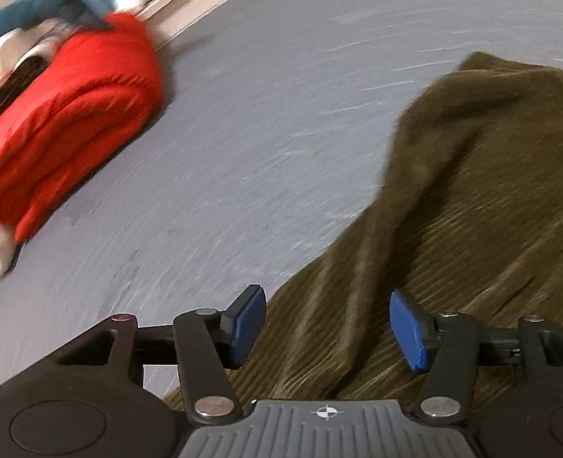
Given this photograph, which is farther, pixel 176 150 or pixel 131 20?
pixel 131 20

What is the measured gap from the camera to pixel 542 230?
0.235 meters

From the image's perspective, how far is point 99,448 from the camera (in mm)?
47

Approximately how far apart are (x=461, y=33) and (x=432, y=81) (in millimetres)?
108

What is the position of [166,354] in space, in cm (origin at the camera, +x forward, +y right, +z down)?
(9.0, -3.0, 3.2)

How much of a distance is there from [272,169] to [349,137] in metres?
0.105

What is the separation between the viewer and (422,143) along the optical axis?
33.6 cm

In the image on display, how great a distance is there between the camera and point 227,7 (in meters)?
1.081

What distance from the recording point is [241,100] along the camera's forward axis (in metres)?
0.633

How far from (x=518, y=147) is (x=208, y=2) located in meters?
1.194

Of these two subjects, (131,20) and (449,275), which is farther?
(131,20)

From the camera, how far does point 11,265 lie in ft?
3.054

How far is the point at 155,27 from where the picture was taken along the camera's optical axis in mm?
1145

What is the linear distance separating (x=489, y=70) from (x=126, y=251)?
0.557m

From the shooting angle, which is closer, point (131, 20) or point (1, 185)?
point (1, 185)

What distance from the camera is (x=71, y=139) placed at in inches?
30.48

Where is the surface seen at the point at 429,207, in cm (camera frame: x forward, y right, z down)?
(30.2, 12.3, -1.7)

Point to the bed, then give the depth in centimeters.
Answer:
(332, 31), 60.8 centimeters
